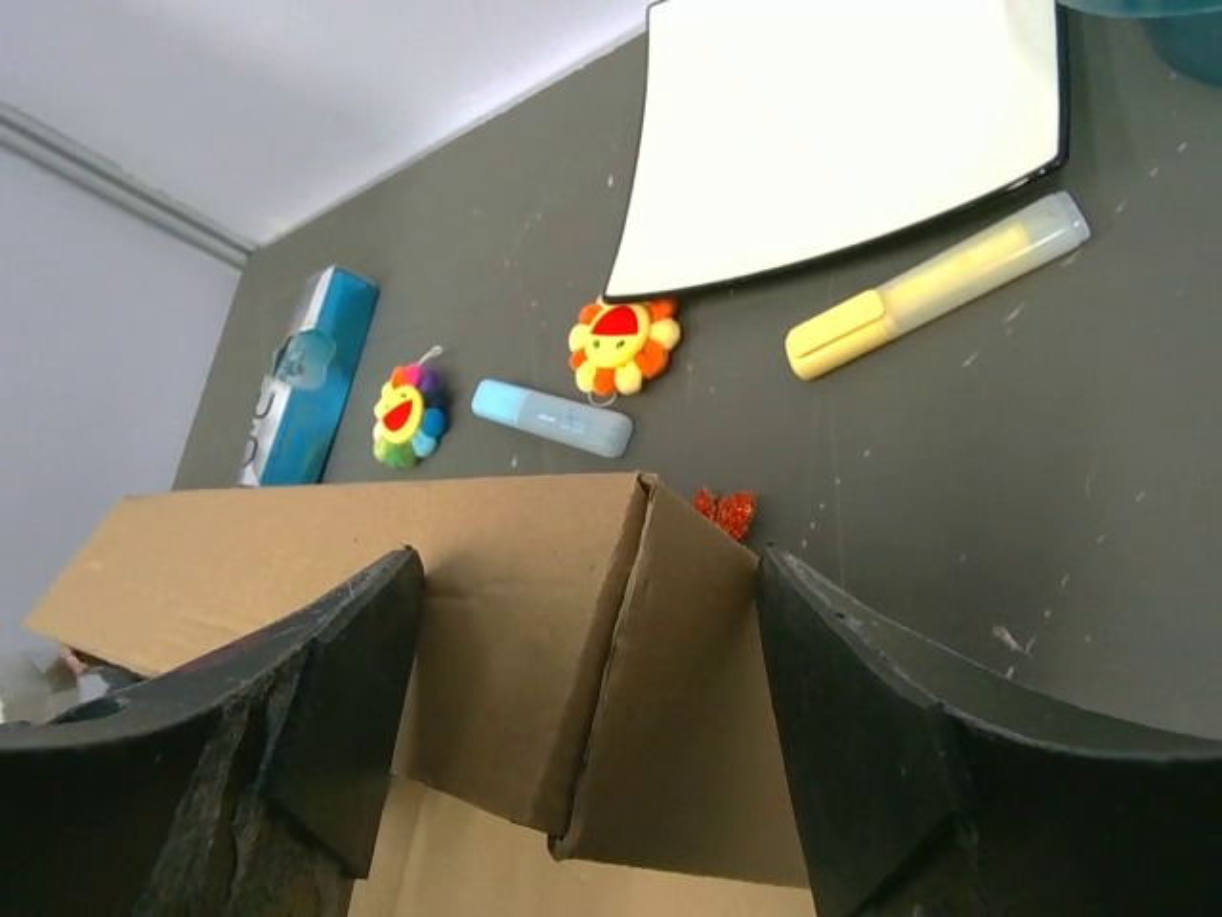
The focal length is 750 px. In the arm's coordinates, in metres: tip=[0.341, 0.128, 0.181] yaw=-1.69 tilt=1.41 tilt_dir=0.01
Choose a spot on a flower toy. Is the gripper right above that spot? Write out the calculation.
Flower toy: pixel (621, 344)
Where the gripper would land: (592, 566)
Offset right in the image ≈ -0.096 m, after correcting for the viewing angle (in raw pixels, the point is right of the landing spot)
Offset up in the image ≈ 0.182 m
Image right, in the arm's axes = (cos(yaw), sin(yaw)) = (cos(-1.69), sin(-1.69)) = (-0.119, -0.993)
Image up, in the arm's axes = (-sin(yaw), cos(yaw)) = (0.993, -0.119)
Move = offset right × image right + offset up × image up = -0.096 × (-0.119, -0.993) + 0.182 × (0.993, -0.119) = (0.192, 0.074) m
Target = tip + move = (0.341, 0.128) + (0.192, 0.074) = (0.533, 0.202) m
Distance to move = √(0.192² + 0.074²) = 0.206 m
Lined up (within 0.02 m)? 0.206 ≥ 0.02, so no
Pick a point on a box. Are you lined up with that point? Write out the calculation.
Box: pixel (587, 698)
Where the gripper would land: (592, 566)
Offset right in the image ≈ 0.014 m
Offset up in the image ≈ -0.030 m
Image right, in the arm's axes = (cos(yaw), sin(yaw)) = (cos(-1.69), sin(-1.69)) = (-0.119, -0.993)
Image up, in the arm's axes = (-sin(yaw), cos(yaw)) = (0.993, -0.119)
Move = offset right × image right + offset up × image up = 0.014 × (-0.119, -0.993) + (-0.030) × (0.993, -0.119) = (-0.031, -0.010) m
Target = tip + move = (0.341, 0.128) + (-0.031, -0.010) = (0.310, 0.118) m
Distance to move = √((-0.031)² + (-0.010)²) = 0.033 m
Lined up (within 0.02 m)? 0.033 ≥ 0.02, so no
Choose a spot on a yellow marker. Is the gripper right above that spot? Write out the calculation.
Yellow marker: pixel (1045, 230)
Where the gripper would land: (592, 566)
Offset right in the image ≈ 0.093 m
Offset up in the image ≈ 0.152 m
Image right, in the arm's axes = (cos(yaw), sin(yaw)) = (cos(-1.69), sin(-1.69)) = (-0.119, -0.993)
Image up, in the arm's axes = (-sin(yaw), cos(yaw)) = (0.993, -0.119)
Move = offset right × image right + offset up × image up = 0.093 × (-0.119, -0.993) + 0.152 × (0.993, -0.119) = (0.140, -0.110) m
Target = tip + move = (0.341, 0.128) + (0.140, -0.110) = (0.481, 0.018) m
Distance to move = √(0.140² + (-0.110)²) = 0.178 m
Lined up (within 0.02 m)? 0.178 ≥ 0.02, so no
